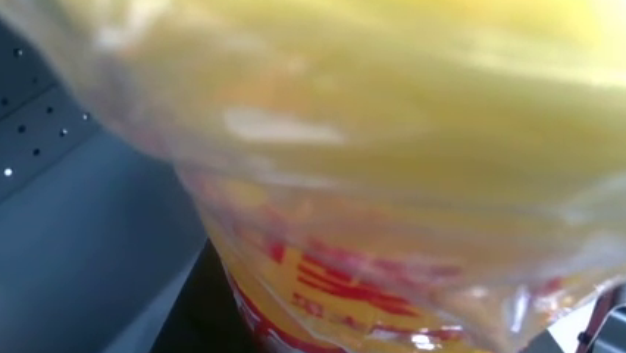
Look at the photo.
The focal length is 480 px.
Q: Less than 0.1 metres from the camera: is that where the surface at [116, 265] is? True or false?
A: False.
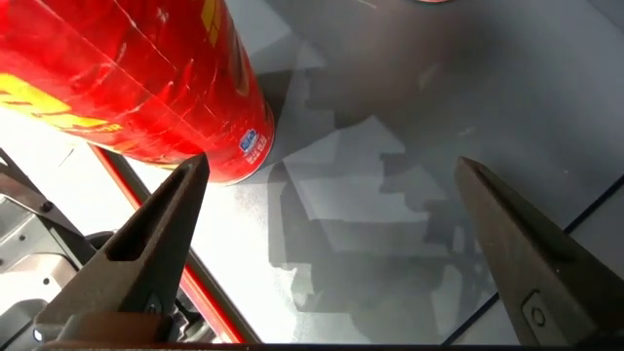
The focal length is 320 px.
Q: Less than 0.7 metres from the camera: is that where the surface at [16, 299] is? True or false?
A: True.
